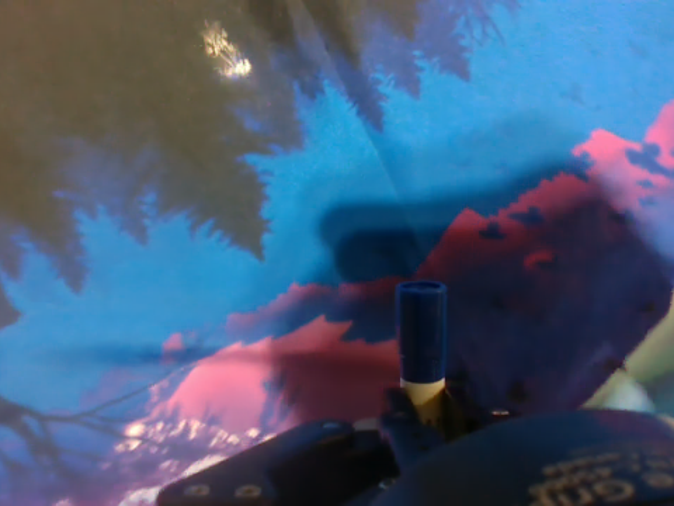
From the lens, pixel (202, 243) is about 31.5 cm away.
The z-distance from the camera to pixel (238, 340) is 32.7 cm.
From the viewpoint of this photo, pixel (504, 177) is 32.3 cm away.
